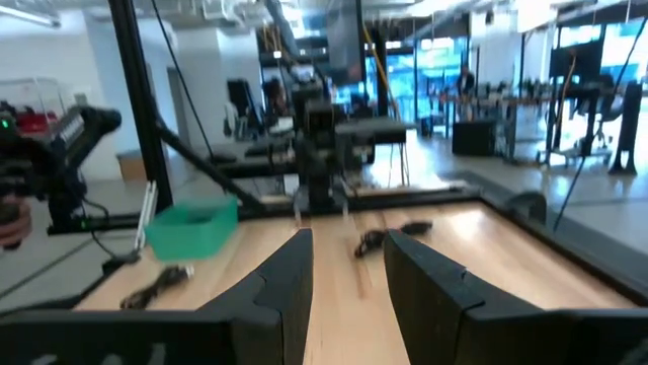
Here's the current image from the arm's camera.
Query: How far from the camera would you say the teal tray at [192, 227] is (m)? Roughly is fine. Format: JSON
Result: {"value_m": 0.6}
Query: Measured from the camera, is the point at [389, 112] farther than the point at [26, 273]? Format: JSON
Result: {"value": false}
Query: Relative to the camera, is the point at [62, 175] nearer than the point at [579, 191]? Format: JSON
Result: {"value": true}
